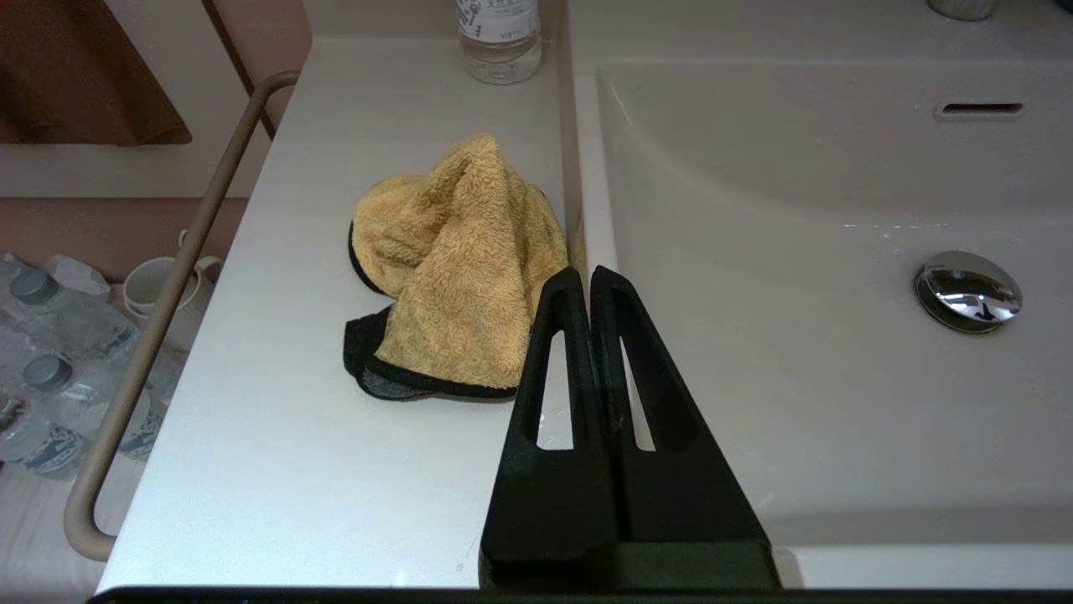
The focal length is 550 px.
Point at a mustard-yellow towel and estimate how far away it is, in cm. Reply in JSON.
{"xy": [458, 269], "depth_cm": 26.9}
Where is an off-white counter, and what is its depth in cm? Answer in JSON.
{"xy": [277, 437], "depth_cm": 28.4}
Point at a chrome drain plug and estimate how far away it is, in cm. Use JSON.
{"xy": [966, 290], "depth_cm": 40.0}
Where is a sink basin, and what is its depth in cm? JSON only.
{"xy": [797, 210], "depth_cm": 45.6}
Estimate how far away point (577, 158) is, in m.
0.341
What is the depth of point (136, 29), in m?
0.503
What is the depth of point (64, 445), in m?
0.646
